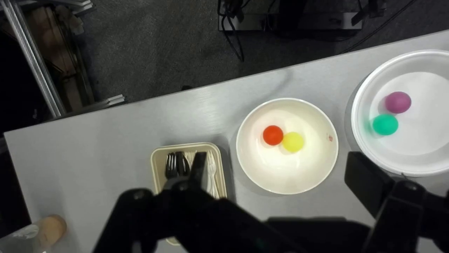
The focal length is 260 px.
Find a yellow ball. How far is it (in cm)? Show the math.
Location: (294, 142)
Edges: (283, 137), (302, 147)
Size in pixels = sqrt((302 - 283)^2 + (147 - 137)^2) = 21 px
Physical size: about 4.0 cm
Distance from the camera = focal length * physical size / size in pixels = 260 * 4.0 / 21 = 49.5 cm
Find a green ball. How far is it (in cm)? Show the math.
Location: (385, 124)
Edges: (385, 114), (385, 135)
Size in pixels = 135 - 114 = 21 px
Physical size: about 3.9 cm
Distance from the camera = focal length * physical size / size in pixels = 260 * 3.9 / 21 = 48.3 cm
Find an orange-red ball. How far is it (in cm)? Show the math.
Location: (273, 135)
Edges: (262, 135), (283, 135)
Size in pixels = 283 - 262 = 21 px
Physical size: about 3.9 cm
Distance from the camera = focal length * physical size / size in pixels = 260 * 3.9 / 21 = 48.3 cm
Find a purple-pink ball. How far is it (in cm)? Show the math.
Location: (398, 102)
Edges: (397, 91), (397, 113)
Size in pixels = 113 - 91 = 22 px
Physical size: about 3.9 cm
Distance from the camera = focal length * physical size / size in pixels = 260 * 3.9 / 22 = 46.1 cm
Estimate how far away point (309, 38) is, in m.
1.230
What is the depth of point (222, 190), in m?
0.530
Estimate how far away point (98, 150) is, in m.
0.625
